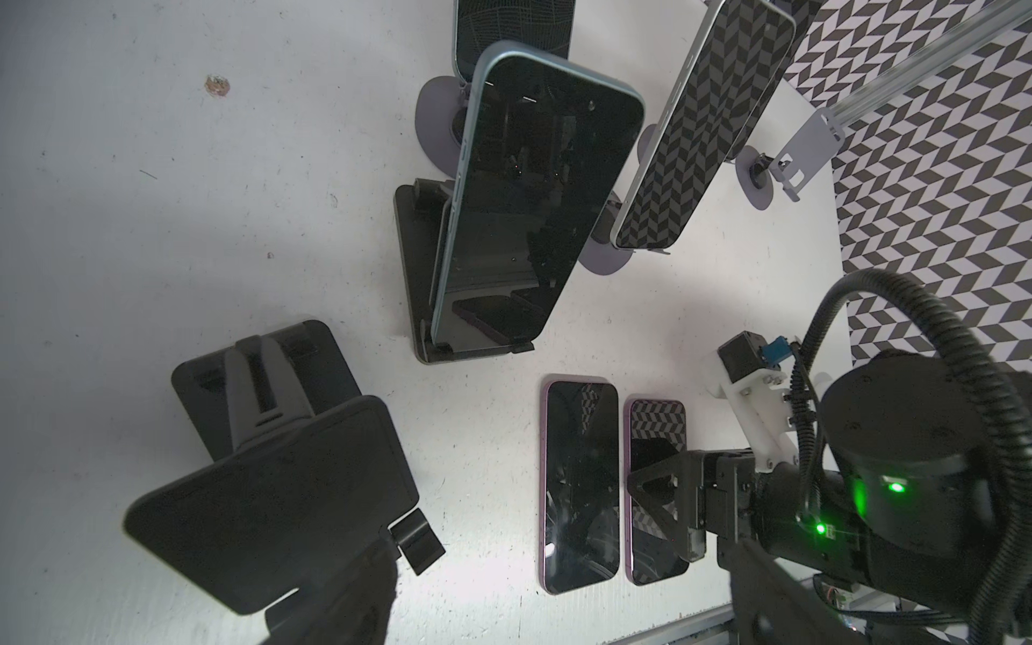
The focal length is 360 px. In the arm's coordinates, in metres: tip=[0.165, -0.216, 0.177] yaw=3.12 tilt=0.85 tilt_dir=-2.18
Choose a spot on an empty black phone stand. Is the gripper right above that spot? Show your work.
Empty black phone stand: at (267, 490)
Where the gripper would land: (415, 487)
Offset right in the picture: about -0.068 m
Offset up in the picture: about 0.015 m
Picture right, in the arm's axes = (cos(yaw), sin(yaw)) = (cos(3.12), sin(3.12)) = (-1.000, 0.022)
Picture up, in the arm's axes = (-sin(yaw), cos(yaw)) = (-0.022, -1.000)
Move = offset right * picture right + offset up * picture up = -0.068 * (-1.000, 0.022) + 0.015 * (-0.022, -1.000) = (0.068, -0.016) m
New position = tip + move = (0.165, -0.216) + (0.068, -0.016) = (0.233, -0.232) m
Length of the move = sqrt(0.068^2 + (-0.016)^2) = 0.070 m
Lined up (within 0.02 m)? 0.070 >= 0.02, so no
